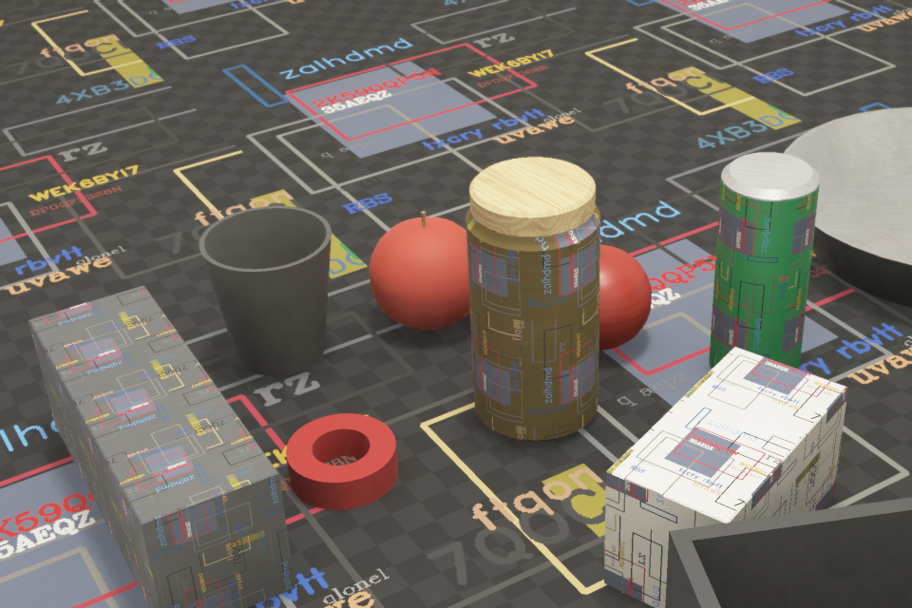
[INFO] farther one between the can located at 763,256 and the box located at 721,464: The can.
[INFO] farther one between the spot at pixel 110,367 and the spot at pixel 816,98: The spot at pixel 816,98.
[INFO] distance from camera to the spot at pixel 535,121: 114 cm.
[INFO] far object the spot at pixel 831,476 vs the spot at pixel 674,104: The spot at pixel 674,104.
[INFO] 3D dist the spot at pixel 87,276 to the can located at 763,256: 47 cm.
